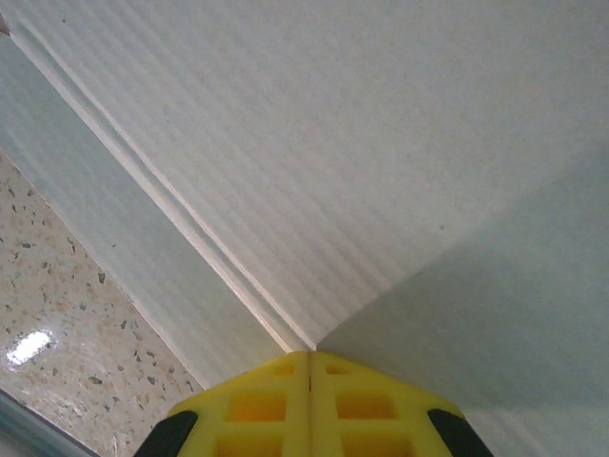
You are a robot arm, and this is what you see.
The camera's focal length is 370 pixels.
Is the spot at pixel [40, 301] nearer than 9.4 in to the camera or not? yes
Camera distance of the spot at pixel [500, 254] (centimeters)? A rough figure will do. Estimated at 7 cm.
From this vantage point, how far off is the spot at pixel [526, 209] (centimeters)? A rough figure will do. It's 7 cm away.
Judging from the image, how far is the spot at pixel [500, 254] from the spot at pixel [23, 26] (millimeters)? Estimated: 139 mm.
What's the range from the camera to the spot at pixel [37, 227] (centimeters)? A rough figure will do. I'd estimate 12 cm.
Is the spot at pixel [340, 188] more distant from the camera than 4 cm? yes
